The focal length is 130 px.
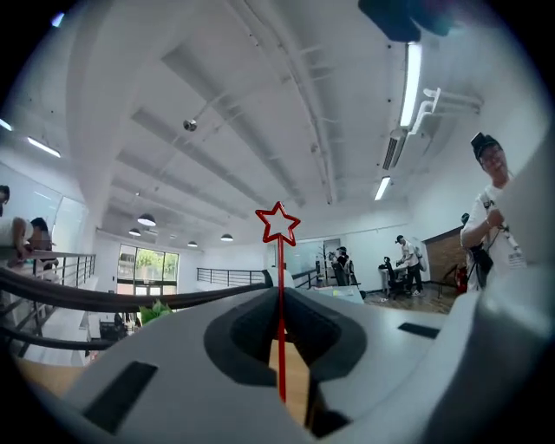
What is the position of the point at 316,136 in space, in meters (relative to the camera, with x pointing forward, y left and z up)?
(2.052, -0.712, 1.556)

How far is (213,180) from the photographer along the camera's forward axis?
12.557 ft

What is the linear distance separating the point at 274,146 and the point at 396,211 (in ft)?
15.087

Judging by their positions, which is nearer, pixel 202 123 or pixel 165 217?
pixel 202 123

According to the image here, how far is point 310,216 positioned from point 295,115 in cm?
378.4

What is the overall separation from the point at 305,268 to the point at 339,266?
8.464ft

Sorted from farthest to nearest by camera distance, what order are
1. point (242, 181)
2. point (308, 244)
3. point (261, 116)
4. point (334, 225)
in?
point (308, 244), point (334, 225), point (242, 181), point (261, 116)

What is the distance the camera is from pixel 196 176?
3530 millimetres

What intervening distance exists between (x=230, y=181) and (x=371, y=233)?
499.6 centimetres

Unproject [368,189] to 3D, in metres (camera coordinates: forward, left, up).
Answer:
(3.893, -3.188, 1.154)

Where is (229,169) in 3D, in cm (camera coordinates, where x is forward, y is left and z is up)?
(345.9, 134.3, 152.3)

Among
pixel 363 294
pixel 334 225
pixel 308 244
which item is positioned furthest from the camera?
pixel 308 244

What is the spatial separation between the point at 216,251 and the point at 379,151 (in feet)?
26.443

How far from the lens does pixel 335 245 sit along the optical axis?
4739mm

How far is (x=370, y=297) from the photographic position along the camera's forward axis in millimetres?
3028

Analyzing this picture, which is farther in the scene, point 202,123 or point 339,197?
point 339,197

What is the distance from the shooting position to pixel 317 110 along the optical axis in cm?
162.8

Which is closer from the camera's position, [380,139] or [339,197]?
[380,139]

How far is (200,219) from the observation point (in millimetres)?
5814

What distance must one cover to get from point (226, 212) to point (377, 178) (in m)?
5.979

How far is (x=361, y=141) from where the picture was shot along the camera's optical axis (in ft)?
7.234

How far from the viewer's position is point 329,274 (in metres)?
3.854

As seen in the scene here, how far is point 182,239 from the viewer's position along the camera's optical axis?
6.269 meters
